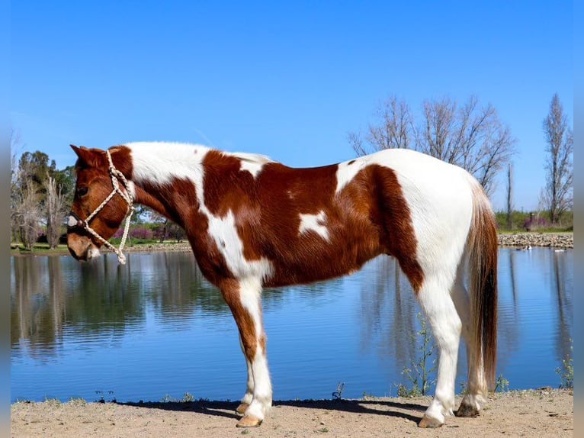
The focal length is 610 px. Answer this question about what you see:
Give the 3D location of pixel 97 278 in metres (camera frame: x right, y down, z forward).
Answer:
(-8.03, 2.45, 25.12)

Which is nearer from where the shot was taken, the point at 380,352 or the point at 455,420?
the point at 455,420

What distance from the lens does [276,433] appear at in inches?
175

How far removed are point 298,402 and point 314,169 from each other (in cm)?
226

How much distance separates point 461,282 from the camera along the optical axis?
4.80m

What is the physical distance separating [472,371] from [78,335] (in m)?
9.80

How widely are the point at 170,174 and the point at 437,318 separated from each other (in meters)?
2.41

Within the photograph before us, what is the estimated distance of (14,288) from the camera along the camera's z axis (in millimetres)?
21156

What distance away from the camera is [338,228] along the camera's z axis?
464cm

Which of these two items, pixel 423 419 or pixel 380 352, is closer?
pixel 423 419

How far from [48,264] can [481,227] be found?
3266cm

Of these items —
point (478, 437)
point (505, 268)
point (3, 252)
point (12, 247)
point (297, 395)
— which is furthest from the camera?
point (12, 247)

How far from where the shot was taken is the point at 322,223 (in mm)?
4664

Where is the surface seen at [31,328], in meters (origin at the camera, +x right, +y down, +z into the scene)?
(-5.75, 2.42, 13.40)

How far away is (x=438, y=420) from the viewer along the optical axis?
14.7 feet

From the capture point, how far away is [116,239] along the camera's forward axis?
4788 cm

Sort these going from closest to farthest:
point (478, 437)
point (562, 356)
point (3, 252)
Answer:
1. point (3, 252)
2. point (478, 437)
3. point (562, 356)

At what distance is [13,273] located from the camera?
28.4 meters

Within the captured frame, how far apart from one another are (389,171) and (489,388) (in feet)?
6.31

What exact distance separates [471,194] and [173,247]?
41857 millimetres

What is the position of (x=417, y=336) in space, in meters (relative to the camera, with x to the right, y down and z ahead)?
(2.21, 2.07, 10.69)

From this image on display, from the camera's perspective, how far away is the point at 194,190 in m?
4.97

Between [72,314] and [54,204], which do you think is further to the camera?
[54,204]
